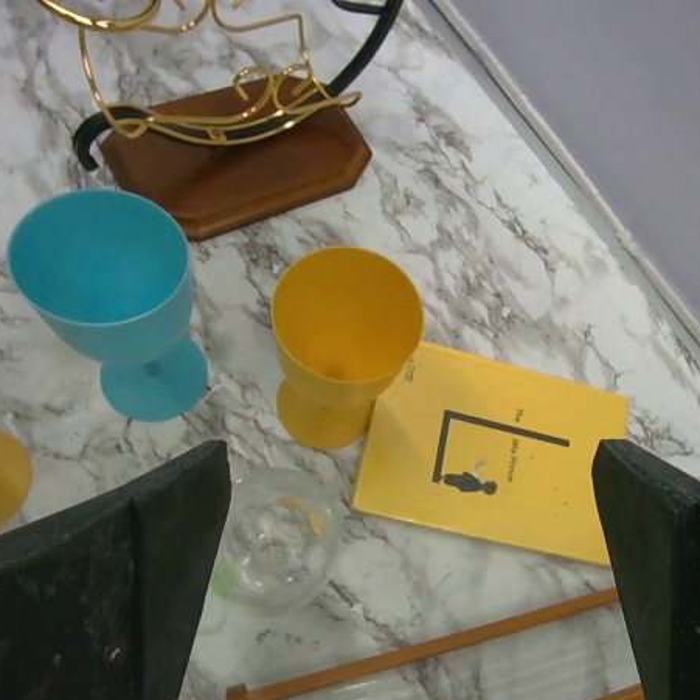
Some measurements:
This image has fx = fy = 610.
How far ahead along the tool axis is the turquoise plastic goblet from the TCP? Report lengths in centimeters. No need to be exact. Answer: 19
Where's the turquoise plastic goblet relative to the claw, left or right? Answer: left
